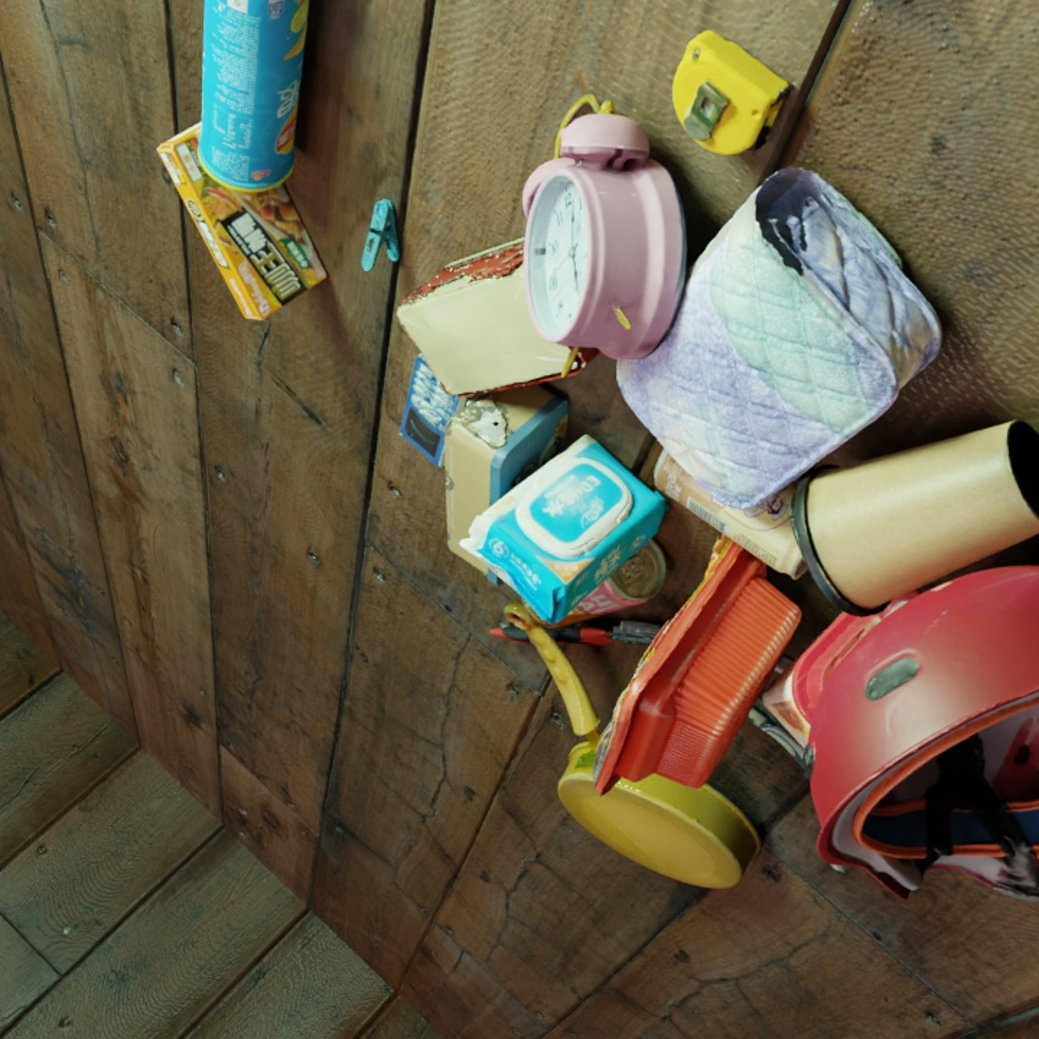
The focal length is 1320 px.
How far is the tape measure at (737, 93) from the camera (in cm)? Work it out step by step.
Endpoints: (680, 61), (772, 125)
True span ≈ 6.0 cm
Apparent span = √((772 - 680)² + (125 - 61)²) = 112 px
Depth = focal length × true span / apparent span = 1320 × 6.0 / 112 = 70.7 cm
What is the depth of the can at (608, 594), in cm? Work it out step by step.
Endpoints: (547, 627), (657, 542)
True span ≈ 11.2 cm
Apparent span = √((657 - 547)² + (627 - 542)²) = 139 px
Depth = focal length × true span / apparent span = 1320 × 11.2 / 139 = 106.4 cm
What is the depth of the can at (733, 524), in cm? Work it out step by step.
Endpoints: (652, 462), (805, 567)
True span ≈ 12.2 cm
Apparent span = √((805 - 652)² + (567 - 462)²) = 186 px
Depth = focal length × true span / apparent span = 1320 × 12.2 / 186 = 86.6 cm
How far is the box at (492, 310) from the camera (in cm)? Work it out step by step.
Endpoints: (456, 260), (537, 383)
True span ≈ 10.2 cm
Apparent span = √((537 - 456)² + (383 - 260)²) = 147 px
Depth = focal length × true span / apparent span = 1320 × 10.2 / 147 = 91.6 cm
